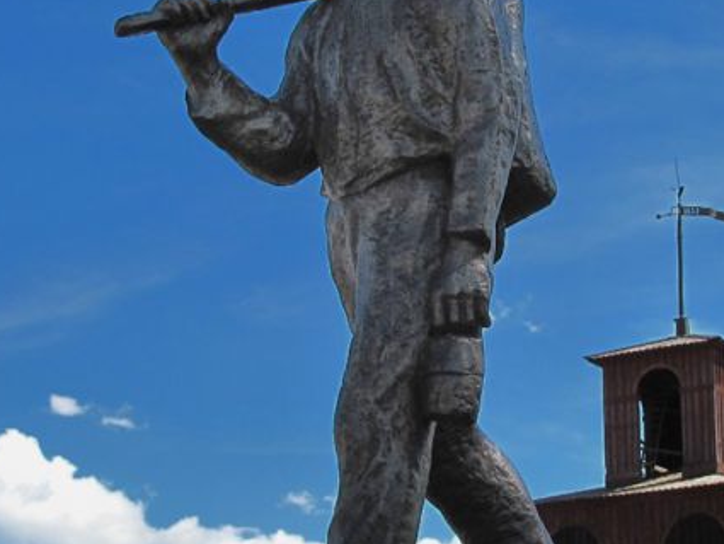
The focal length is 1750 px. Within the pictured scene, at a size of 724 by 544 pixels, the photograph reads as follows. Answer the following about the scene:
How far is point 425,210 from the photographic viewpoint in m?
4.75

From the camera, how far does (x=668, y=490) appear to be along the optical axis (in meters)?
43.3

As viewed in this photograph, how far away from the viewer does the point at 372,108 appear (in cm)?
489

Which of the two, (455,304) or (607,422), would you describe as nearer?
(455,304)

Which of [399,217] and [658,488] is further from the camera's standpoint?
[658,488]

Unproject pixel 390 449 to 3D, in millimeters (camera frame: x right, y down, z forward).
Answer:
(76, 459, 4545)

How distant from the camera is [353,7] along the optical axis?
5109 millimetres

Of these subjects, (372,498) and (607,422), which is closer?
(372,498)

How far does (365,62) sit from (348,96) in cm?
11

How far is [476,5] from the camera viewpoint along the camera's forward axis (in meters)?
4.89

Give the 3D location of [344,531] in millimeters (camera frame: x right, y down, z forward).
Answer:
(-43, 665, 4518)

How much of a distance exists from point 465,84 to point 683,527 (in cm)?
3996

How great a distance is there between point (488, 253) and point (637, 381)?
42381 millimetres

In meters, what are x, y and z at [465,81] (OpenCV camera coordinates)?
(0.29, -0.53, 4.81)

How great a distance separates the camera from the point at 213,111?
5.16 m

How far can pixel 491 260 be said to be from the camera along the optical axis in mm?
4846

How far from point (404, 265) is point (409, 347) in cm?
23

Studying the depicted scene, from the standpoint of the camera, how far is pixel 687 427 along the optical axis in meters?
45.3

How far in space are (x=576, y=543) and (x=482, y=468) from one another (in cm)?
4065

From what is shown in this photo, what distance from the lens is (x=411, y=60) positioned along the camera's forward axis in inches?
193

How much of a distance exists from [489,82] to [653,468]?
142 ft
